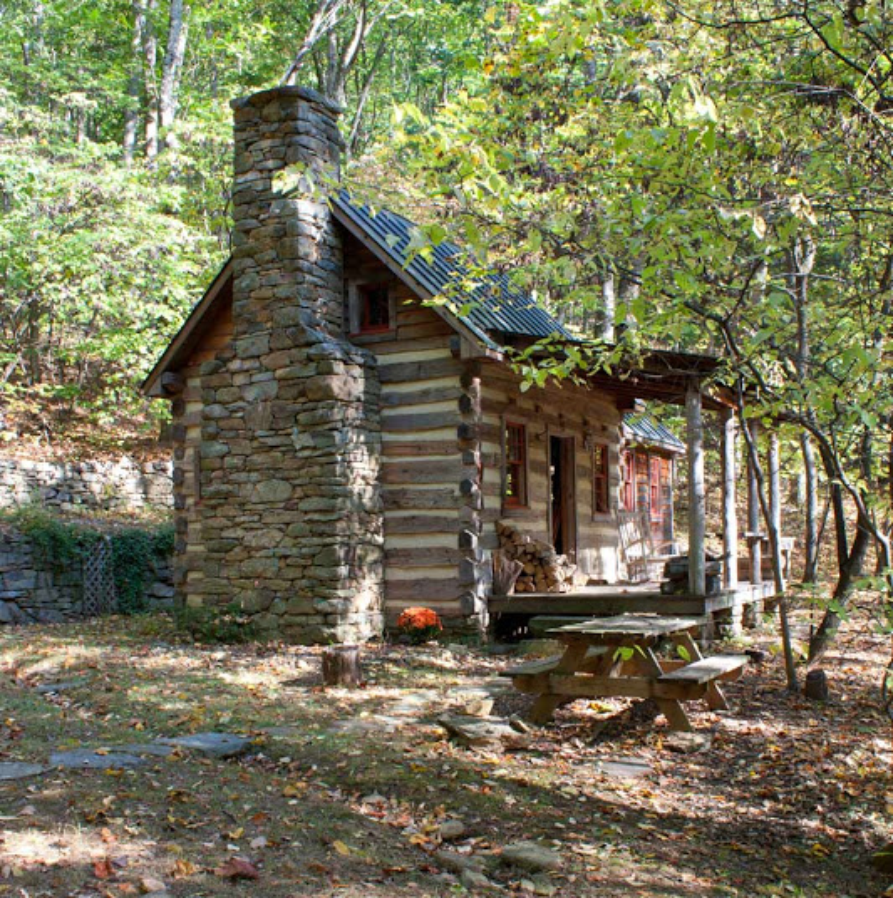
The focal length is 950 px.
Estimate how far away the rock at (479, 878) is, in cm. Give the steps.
Endpoints: (459, 876), (494, 886)
Real span ≈ 18.2 cm
Span in the image = √((494 - 459)² + (886 - 876)²) = 36 px
Distance = focal length · real span / span in the image = 950 · 18.2 / 36 = 480.3 cm
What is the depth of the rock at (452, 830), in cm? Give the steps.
Endpoints: (437, 830), (470, 830)
Real span ≈ 18.8 cm
Span in the image = 470 - 437 = 33 px
Distance = focal length · real span / span in the image = 950 · 18.8 / 33 = 541.2 cm
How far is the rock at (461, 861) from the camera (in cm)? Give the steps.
Endpoints: (432, 857), (483, 870)
Real span ≈ 27.6 cm
Span in the image = √((483 - 432)² + (870 - 857)²) = 53 px
Distance = focal length · real span / span in the image = 950 · 27.6 / 53 = 494.7 cm
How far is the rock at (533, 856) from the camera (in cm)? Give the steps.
Endpoints: (500, 850), (561, 864)
Real span ≈ 33.3 cm
Span in the image = √((561 - 500)² + (864 - 850)²) = 63 px
Distance = focal length · real span / span in the image = 950 · 33.3 / 63 = 502.1 cm
